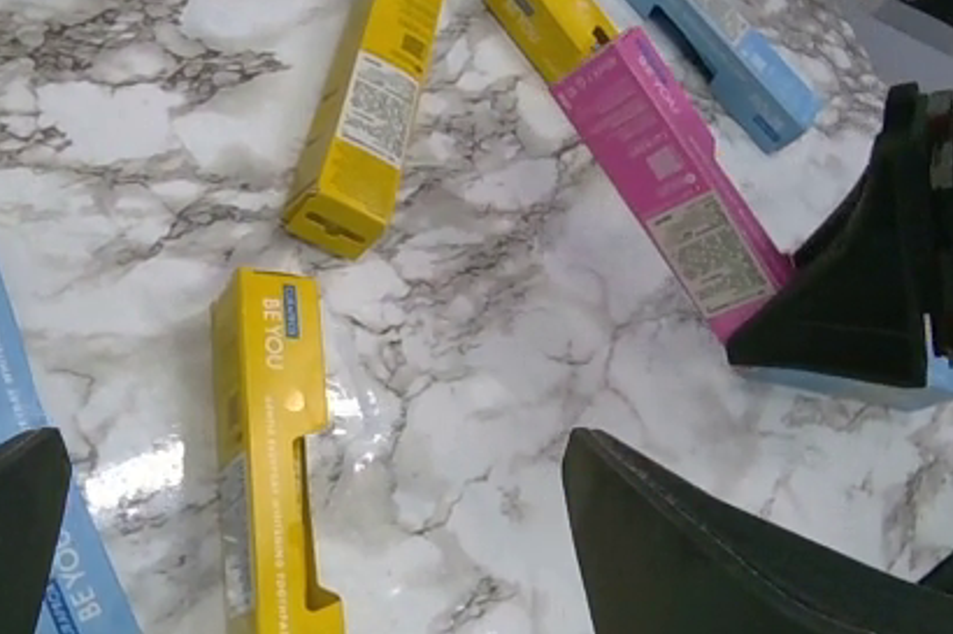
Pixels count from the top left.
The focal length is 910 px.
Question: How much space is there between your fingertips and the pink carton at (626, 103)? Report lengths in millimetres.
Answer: 295

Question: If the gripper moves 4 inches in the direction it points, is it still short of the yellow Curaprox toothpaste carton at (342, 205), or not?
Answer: yep

